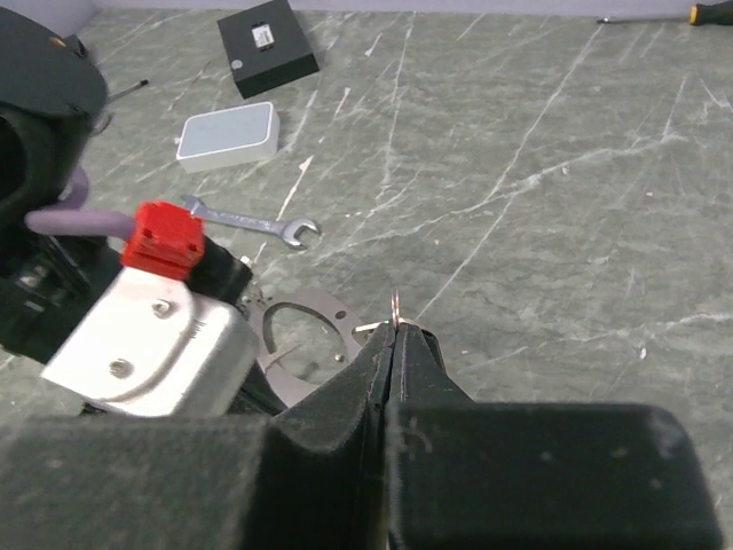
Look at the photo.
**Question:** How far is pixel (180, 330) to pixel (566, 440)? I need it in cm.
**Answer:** Roughly 13.9 centimeters.

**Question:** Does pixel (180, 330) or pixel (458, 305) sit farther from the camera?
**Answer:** Pixel (458, 305) is farther.

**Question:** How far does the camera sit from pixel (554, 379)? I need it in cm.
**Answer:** Close to 34.6 centimeters.

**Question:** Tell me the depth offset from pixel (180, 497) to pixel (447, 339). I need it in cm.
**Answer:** Depth difference is 35.3 centimeters.

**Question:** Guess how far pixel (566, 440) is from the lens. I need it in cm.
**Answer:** It's 3.1 centimeters away.

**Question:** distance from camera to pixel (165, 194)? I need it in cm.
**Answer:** Estimated at 55.6 centimeters.

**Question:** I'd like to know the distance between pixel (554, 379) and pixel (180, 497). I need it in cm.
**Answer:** I'd say 35.3 centimeters.

